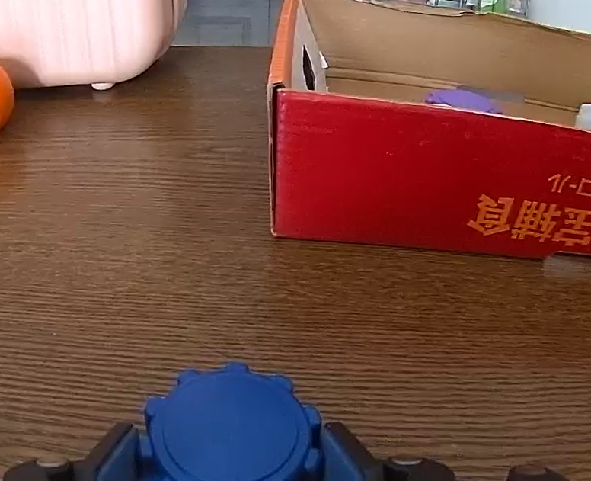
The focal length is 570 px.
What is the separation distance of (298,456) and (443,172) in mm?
137

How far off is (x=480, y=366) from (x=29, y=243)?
0.662 feet

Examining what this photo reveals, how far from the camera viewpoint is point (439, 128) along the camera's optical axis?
0.21 meters

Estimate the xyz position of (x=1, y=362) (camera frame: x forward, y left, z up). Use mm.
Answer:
(185, 107, -43)

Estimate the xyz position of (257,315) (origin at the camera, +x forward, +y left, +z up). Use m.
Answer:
(0.215, 0.014, -0.028)

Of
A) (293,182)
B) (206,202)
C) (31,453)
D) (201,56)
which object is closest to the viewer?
(31,453)

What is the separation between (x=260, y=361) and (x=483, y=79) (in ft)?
1.09

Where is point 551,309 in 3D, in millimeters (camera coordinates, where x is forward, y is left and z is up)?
(228, -112, -27)

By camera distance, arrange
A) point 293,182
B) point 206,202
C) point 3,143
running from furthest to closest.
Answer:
point 3,143 > point 206,202 > point 293,182

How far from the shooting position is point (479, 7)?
1.71 metres

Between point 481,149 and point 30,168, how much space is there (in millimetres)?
241

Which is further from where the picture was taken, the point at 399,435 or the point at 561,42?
the point at 561,42

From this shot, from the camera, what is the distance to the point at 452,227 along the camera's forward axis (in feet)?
0.80

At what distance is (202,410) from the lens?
0.478 feet

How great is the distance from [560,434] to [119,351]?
16.0 cm

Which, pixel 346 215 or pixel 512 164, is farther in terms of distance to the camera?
pixel 346 215

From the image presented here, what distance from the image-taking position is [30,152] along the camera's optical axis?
317 mm

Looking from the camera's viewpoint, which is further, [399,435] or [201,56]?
[201,56]

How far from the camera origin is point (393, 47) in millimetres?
417

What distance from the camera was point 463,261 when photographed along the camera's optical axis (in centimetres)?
25.0

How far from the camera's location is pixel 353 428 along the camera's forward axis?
0.17m

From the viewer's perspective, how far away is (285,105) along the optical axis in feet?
0.70

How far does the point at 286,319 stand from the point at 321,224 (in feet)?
0.17
